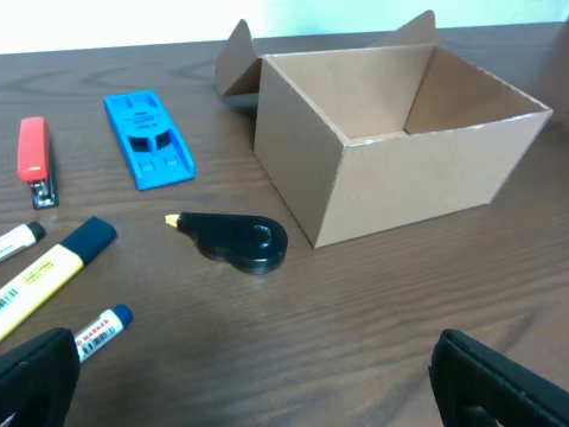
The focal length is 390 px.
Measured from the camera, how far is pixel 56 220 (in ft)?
0.946

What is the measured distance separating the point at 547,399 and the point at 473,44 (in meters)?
0.792

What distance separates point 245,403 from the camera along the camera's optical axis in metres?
0.215

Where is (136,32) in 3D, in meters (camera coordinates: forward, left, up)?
(0.542, 0.215, 0.263)

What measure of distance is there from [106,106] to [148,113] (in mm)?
51

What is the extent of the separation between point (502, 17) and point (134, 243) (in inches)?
35.30

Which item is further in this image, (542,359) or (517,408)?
(542,359)

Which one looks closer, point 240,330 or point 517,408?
point 517,408

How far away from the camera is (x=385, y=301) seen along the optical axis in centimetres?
28.1

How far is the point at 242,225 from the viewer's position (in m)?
0.288

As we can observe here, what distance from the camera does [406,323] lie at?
0.271 m

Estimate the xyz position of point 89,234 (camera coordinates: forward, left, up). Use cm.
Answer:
(26.5, 14.1, -1.5)

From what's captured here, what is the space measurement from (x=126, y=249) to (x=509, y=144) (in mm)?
311

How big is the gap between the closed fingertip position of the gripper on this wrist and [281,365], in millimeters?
152

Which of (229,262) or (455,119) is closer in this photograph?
(229,262)

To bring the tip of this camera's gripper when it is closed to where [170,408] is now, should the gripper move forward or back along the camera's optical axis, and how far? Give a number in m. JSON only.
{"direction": "forward", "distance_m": 0.112}

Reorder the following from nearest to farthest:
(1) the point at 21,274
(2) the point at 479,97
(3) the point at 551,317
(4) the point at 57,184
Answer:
1. (1) the point at 21,274
2. (3) the point at 551,317
3. (4) the point at 57,184
4. (2) the point at 479,97

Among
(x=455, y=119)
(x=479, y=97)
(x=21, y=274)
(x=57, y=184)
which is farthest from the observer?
(x=455, y=119)

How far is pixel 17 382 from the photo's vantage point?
0.068m

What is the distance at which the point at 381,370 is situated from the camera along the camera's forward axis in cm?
24.3

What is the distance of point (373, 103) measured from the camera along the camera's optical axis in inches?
16.48

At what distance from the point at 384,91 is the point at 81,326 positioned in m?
0.356

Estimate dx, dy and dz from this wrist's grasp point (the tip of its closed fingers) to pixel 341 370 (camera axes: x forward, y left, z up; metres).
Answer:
(0.144, -0.044, -0.062)

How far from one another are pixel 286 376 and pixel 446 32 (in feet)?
2.459

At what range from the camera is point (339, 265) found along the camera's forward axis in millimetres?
299

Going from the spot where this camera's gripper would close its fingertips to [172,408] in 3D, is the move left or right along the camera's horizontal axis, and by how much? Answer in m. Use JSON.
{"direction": "left", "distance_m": 0.053}

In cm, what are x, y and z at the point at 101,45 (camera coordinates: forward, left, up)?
(52.9, 26.3, 24.1)
